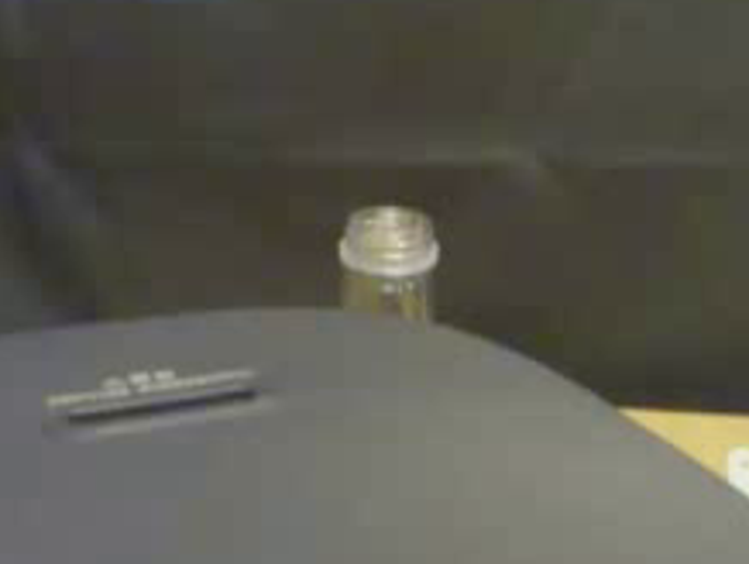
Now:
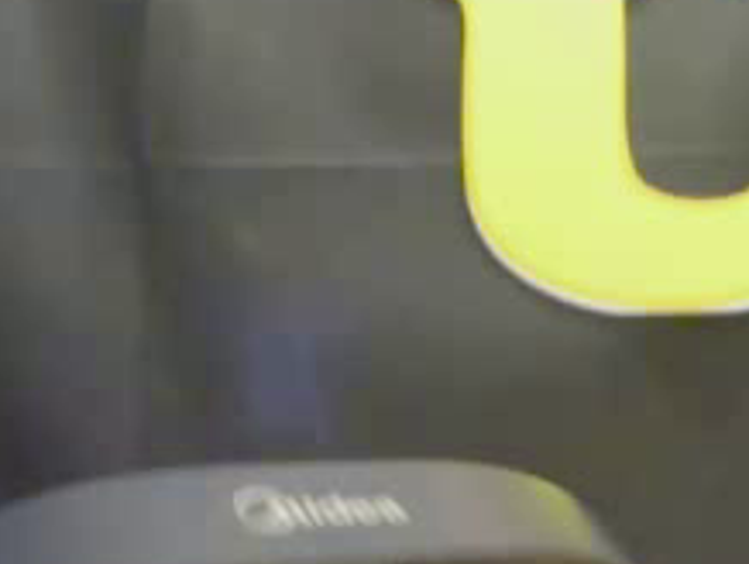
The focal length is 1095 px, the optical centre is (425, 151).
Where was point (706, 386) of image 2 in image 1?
out of view
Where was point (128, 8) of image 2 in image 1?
out of view
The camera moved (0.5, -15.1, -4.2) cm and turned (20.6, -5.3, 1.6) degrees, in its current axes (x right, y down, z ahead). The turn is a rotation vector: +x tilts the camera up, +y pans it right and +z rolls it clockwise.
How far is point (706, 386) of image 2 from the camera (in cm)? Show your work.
Match in image 1: out of view, so can't triangulate
Estimated depth ≈ 73.7 cm
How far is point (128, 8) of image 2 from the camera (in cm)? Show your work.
Match in image 1: out of view, so can't triangulate
Estimated depth ≈ 88.2 cm
